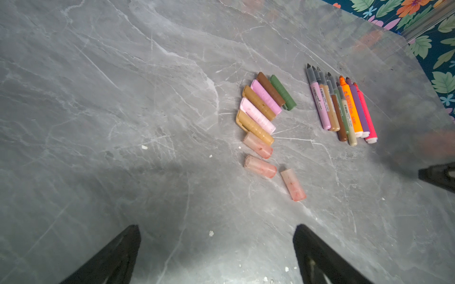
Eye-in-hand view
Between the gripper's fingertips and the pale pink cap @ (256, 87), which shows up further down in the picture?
the gripper's fingertips

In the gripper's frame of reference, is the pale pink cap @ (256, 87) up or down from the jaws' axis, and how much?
54 millimeters up

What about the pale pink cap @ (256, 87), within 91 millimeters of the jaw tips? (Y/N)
N

